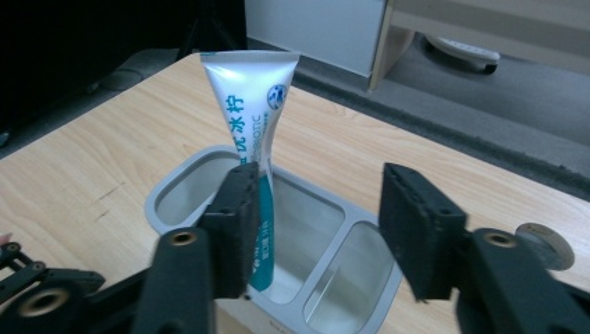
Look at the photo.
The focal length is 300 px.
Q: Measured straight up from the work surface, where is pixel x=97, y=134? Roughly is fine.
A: Around 0 cm.
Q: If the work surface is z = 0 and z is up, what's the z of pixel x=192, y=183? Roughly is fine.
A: Around 10 cm.
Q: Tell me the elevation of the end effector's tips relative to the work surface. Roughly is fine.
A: Around 18 cm.
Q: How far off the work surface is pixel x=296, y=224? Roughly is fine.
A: Around 7 cm.
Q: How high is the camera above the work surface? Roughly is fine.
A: Around 26 cm.
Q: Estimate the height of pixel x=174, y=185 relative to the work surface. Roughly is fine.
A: Around 11 cm.
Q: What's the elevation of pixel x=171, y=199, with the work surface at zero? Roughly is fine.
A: Around 10 cm.
